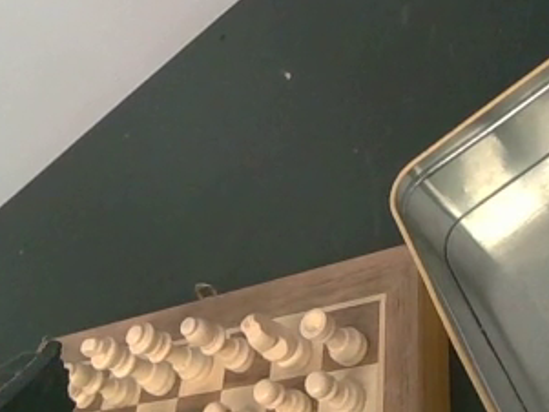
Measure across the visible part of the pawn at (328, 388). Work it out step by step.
True size ≈ 2.7 cm
Edge pixels: (306, 377), (363, 406)
Size in pixels = √((363 − 306)² + (406 − 377)²) = 64 px
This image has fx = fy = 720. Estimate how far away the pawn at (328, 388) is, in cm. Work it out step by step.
Distance = focal length × true size / size in pixels = 720 × 2.7 / 64 = 30.4 cm
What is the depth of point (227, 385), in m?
0.355
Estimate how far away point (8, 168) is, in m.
0.711
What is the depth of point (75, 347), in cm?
44.8
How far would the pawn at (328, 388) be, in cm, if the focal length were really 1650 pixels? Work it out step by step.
Distance = focal length × true size / size in pixels = 1650 × 2.7 / 64 = 69.6 cm
